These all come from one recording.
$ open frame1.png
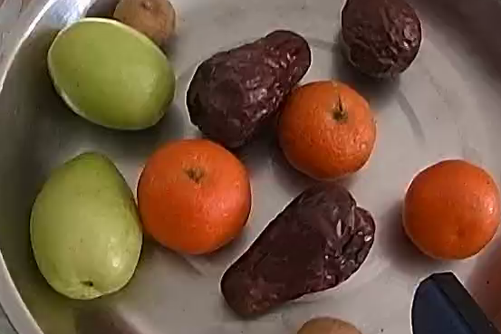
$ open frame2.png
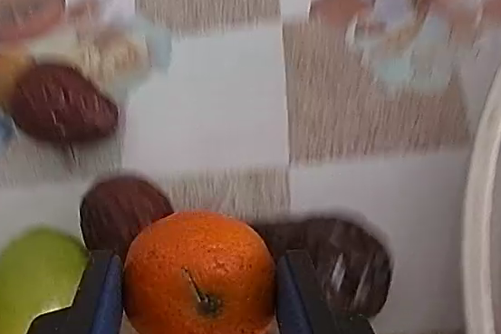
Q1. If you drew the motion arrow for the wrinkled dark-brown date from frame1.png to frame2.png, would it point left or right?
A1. left

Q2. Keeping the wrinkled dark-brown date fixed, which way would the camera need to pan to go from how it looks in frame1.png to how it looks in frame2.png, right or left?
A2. right

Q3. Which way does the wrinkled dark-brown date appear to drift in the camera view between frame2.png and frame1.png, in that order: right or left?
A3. right

